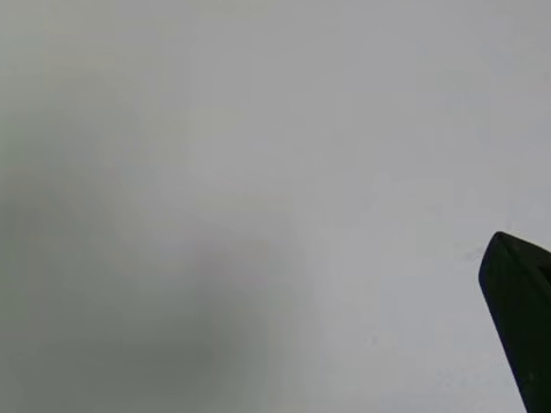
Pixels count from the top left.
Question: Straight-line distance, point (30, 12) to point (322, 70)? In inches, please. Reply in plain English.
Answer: Somewhere around 4.9 inches.

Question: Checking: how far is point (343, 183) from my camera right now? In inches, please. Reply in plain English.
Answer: About 11.9 inches.

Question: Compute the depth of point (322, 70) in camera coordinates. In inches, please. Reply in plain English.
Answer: Maybe 12.4 inches.

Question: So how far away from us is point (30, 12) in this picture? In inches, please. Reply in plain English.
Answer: 12.4 inches.

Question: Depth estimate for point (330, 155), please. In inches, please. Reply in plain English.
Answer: About 12.0 inches.

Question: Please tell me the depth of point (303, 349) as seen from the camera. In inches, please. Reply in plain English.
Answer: Somewhere near 11.1 inches.

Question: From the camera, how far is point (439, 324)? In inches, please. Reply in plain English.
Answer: I'd estimate 11.3 inches.

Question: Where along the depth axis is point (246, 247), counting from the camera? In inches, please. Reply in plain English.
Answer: 11.5 inches from the camera.

